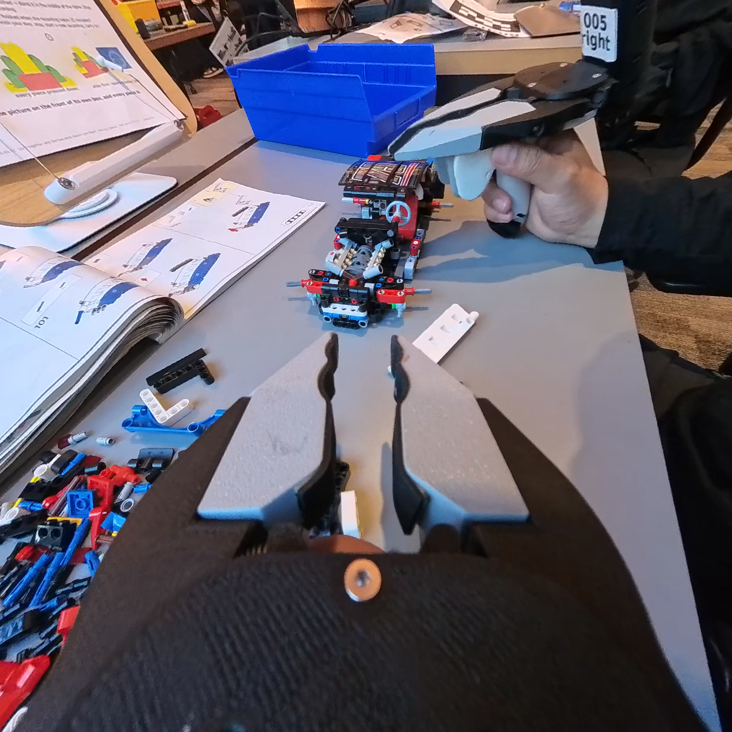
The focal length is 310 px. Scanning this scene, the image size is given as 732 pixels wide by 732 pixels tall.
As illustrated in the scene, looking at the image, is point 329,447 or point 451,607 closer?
point 451,607

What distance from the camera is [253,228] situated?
38.1cm

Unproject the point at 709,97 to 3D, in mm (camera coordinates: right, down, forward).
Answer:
(908, -709, 812)

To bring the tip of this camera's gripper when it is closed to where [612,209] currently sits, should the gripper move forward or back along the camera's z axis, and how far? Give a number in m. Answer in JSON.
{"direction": "forward", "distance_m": 0.122}

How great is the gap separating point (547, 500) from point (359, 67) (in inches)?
30.82

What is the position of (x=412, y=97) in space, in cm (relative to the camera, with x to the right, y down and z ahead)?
(7.7, -44.3, 50.5)

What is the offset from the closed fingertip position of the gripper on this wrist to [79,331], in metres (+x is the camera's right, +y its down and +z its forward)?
(-0.223, -0.012, 0.087)

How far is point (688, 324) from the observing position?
1.082 m

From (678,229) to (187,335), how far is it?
1.448 feet

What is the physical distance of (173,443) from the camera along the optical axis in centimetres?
21.2

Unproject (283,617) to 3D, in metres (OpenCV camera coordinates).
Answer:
(-0.012, 0.037, 0.046)

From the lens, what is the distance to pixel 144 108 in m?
0.404

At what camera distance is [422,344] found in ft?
0.796

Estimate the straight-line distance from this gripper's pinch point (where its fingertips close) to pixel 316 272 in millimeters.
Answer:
149

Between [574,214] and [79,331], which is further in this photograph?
[574,214]

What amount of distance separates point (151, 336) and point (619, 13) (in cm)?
41.1

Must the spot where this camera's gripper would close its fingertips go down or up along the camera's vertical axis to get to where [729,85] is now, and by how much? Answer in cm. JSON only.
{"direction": "up", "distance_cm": 72.2}

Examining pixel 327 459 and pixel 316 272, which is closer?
pixel 327 459

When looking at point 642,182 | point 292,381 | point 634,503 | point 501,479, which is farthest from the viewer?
point 642,182

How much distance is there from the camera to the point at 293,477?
70 mm

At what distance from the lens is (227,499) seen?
2.59 inches

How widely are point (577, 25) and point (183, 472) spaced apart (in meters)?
0.951

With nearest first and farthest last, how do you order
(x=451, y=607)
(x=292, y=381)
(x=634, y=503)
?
1. (x=451, y=607)
2. (x=292, y=381)
3. (x=634, y=503)

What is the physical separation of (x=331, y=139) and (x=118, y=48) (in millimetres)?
286

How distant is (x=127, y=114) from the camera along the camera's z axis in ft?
1.267

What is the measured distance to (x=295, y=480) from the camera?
0.070m

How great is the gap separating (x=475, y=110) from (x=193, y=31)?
2.236 meters
